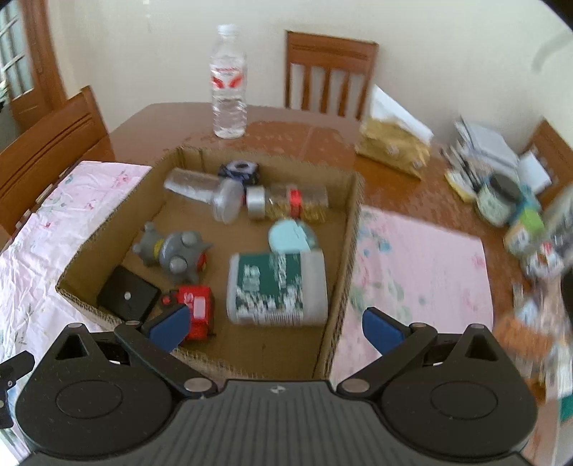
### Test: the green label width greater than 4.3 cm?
yes

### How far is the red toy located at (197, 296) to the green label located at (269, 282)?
6.7 cm

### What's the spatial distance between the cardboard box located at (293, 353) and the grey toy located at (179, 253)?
14.3 cm

